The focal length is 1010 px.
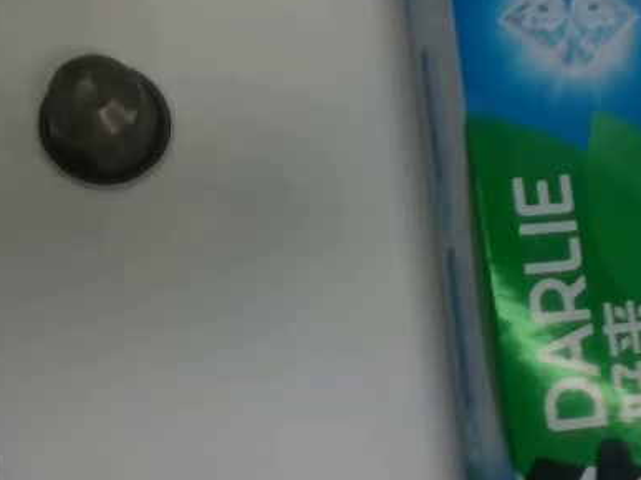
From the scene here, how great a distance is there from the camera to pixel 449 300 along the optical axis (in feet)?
0.93

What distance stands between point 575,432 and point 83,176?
0.15m

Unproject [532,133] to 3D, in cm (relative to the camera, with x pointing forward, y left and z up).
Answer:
(25.7, -5.5, 2.8)

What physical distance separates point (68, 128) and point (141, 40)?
43 mm

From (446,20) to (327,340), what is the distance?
0.09m

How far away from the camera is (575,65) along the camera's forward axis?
0.26m

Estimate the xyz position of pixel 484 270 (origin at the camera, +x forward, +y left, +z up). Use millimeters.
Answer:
(250, -41, -8)

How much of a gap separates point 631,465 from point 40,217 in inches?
6.62

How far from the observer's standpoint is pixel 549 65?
261mm

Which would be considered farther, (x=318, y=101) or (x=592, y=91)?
(x=318, y=101)

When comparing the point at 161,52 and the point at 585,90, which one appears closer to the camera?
the point at 585,90

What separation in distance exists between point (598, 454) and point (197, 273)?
0.12 m

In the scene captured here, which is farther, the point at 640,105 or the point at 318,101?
the point at 318,101

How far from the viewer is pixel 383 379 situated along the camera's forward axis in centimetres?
28.4

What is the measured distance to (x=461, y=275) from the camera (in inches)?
10.61

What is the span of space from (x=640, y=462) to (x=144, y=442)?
0.13m

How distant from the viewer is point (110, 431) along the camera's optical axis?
0.27 m

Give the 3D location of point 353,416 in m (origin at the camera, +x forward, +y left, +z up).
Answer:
(0.281, -0.009, -0.049)

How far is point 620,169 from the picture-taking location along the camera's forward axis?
0.845 feet

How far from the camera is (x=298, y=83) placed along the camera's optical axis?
0.30 metres

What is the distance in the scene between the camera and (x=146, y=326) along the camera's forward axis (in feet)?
0.92
